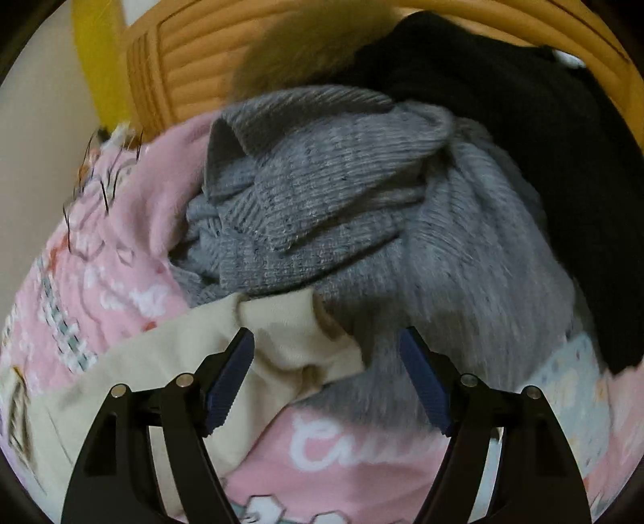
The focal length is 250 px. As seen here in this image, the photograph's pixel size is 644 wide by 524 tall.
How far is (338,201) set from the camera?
169 millimetres

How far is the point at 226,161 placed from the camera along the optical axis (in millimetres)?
190

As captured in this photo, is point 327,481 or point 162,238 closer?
point 327,481

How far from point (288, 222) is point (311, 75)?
6.33 inches

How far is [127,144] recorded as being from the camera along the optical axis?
65.3cm

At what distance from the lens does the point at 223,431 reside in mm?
177

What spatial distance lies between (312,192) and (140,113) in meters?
0.960

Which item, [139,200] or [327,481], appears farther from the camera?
[139,200]

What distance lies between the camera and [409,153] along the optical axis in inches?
6.24

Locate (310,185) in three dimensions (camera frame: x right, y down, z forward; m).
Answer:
(-0.010, -0.057, 0.167)

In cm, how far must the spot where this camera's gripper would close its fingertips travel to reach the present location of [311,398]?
10.2

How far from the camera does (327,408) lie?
193mm

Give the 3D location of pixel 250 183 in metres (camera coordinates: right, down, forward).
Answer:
(-0.060, -0.068, 0.190)

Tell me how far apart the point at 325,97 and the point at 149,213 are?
22.2cm

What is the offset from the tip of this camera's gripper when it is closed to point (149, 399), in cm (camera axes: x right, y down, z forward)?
(-6.4, 1.1, -6.6)

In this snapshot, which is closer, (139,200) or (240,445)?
(240,445)

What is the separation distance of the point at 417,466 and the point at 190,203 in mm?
345

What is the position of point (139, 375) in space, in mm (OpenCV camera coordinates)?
(-207, 121, 202)

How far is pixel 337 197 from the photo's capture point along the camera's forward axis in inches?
6.61

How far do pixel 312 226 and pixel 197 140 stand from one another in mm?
172

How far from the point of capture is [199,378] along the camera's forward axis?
0.243 feet

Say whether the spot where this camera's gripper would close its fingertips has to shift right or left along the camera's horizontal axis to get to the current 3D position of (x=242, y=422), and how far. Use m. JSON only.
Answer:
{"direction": "left", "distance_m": 0.072}

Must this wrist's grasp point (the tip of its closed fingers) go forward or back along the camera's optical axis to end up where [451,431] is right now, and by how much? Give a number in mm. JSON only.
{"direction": "back", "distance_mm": 72}

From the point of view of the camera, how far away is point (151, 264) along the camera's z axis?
11.76 inches

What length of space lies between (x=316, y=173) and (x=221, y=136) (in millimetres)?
86
